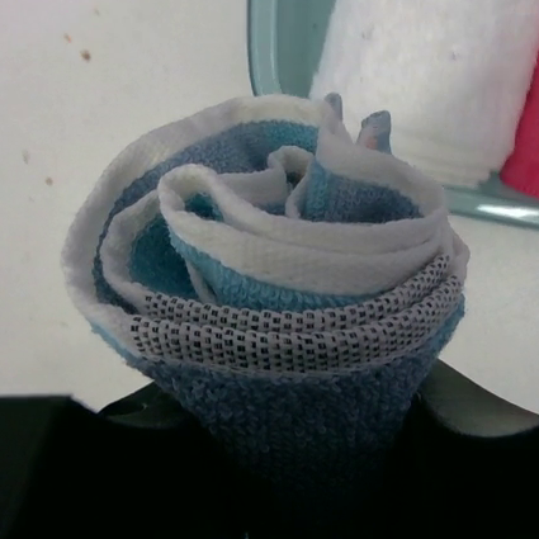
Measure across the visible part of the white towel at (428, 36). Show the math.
Actual span ≈ 10.9 cm
Edges: (334, 7), (531, 69)
Span in the image = √((531 - 334)² + (69 - 7)²) = 207 px
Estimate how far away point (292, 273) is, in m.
0.074
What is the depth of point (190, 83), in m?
0.372
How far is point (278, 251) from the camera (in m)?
0.075
